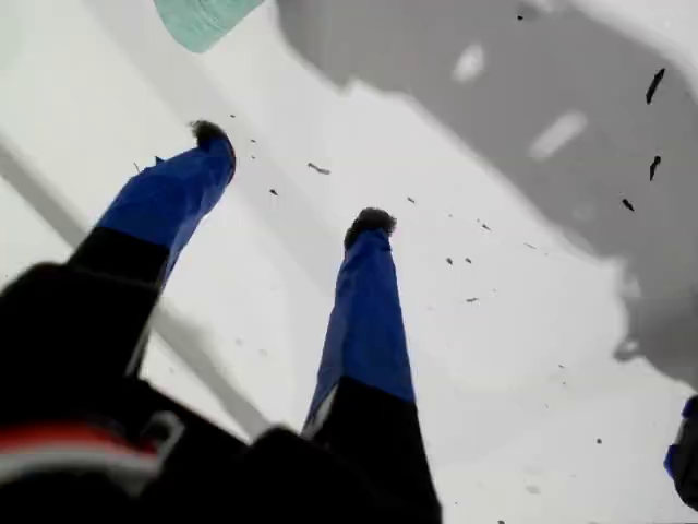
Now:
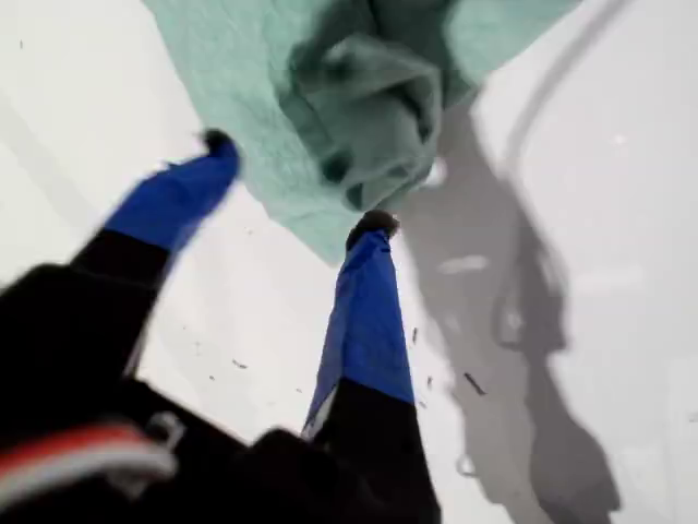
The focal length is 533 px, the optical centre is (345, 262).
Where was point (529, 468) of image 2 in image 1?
out of view
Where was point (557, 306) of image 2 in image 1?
out of view
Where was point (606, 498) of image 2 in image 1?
out of view
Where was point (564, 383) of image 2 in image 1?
out of view
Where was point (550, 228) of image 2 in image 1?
out of view
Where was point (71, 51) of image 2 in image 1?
out of view
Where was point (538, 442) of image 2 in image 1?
out of view
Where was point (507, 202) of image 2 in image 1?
out of view
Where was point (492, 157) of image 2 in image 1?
out of view
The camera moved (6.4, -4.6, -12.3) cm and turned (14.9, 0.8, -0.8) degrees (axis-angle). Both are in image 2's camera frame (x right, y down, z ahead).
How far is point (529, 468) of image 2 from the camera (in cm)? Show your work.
Match in image 1: out of view, so can't triangulate
Depth ~ 31.7 cm
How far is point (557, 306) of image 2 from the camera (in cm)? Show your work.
Match in image 1: out of view, so can't triangulate
Depth ~ 26.3 cm
